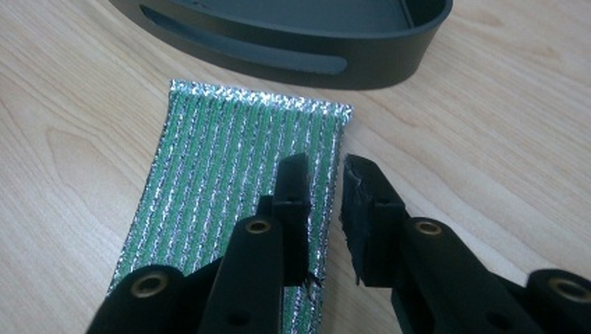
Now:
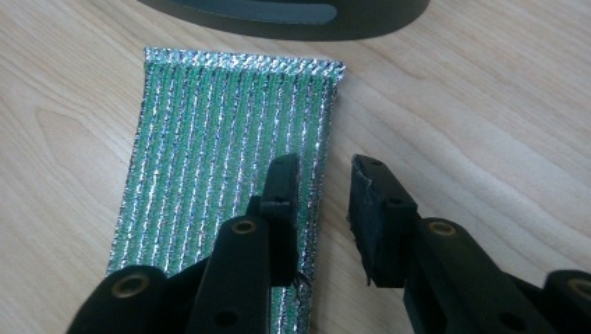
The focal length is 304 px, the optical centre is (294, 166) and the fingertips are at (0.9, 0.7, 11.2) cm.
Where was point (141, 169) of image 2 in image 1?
[157, 187]
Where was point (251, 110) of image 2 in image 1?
[269, 140]
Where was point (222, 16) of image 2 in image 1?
[244, 59]
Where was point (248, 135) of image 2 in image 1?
[266, 162]
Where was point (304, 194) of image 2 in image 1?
[317, 217]
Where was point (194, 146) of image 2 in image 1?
[212, 169]
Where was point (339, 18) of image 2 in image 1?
[348, 70]
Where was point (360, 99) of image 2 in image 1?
[363, 140]
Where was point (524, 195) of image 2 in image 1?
[506, 230]
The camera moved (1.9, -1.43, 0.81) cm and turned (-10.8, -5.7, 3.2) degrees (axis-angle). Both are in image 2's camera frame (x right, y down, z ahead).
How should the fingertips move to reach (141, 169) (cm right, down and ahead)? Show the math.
In image 1: (157, 187)
Lens distortion: small
Corrected for the turn = (157, 187) rotated by (10.8, 5.7, -3.2) degrees = (191, 136)
Parallax in x = 191 - 141 = 50 px
Pixels from centre = 191 - 294 = -103 px
Depth = (focal length × move right - pixels from centre × move ahead) / parallax = (304 × 1.9 - (-103) × 0.81) / 50 = (577.6 - (-83.43)) / 50 = 661.03 / 50 = 13.2 cm
Right of the camera = (x - centre x) × depth / focal length = (141 - 294) × 13.2 / 304 = -6.6 cm
Down from the camera = (y - centre y) × depth / focal length = (169 - 166) × 13.2 / 304 = 0.1 cm
Offset = (right, down, depth) - fingertips = (-6.6, 0.1, 13.2) - (0.9, 0.7, 11.2) = (-7.5, -0.6, 2.0) cm
Between the fingers? no
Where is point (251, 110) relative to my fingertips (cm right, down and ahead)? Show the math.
In image 1: (269, 140)
Lens distortion: small
Corrected for the turn = (269, 140) rotated by (10.8, 5.7, -3.2) degrees = (296, 81)
Parallax in x = 296 - 251 = 45 px
Pixels from centre = 296 - 294 = 2 px
Depth = (focal length × move right - pixels from centre × move ahead) / parallax = (304 × 1.9 - 2 × 0.81) / 45 = (577.6 - 1.62) / 45 = 575.98 / 45 = 12.8 cm
Right of the camera = (x - centre x) × depth / focal length = (251 - 294) × 12.8 / 304 = -1.8 cm
Down from the camera = (y - centre y) × depth / focal length = (110 - 166) × 12.8 / 304 = -2.4 cm
Offset = (right, down, depth) - fingertips = (-1.8, -2.4, 12.8) - (0.9, 0.7, 11.2) = (-2.7, -3.1, 1.6) cm
Between the fingers? no
